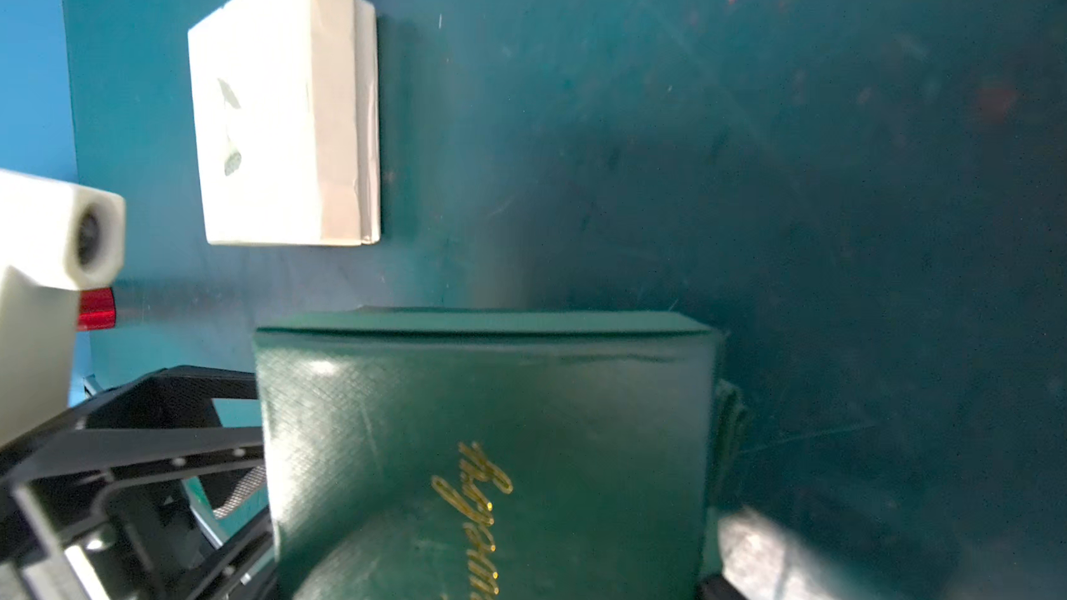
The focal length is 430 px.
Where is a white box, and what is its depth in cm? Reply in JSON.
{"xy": [282, 52], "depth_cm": 15.2}
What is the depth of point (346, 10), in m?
0.154
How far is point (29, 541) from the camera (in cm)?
11.1
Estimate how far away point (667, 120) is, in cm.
11.3
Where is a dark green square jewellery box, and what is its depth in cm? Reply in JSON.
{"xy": [489, 451], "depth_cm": 7.4}
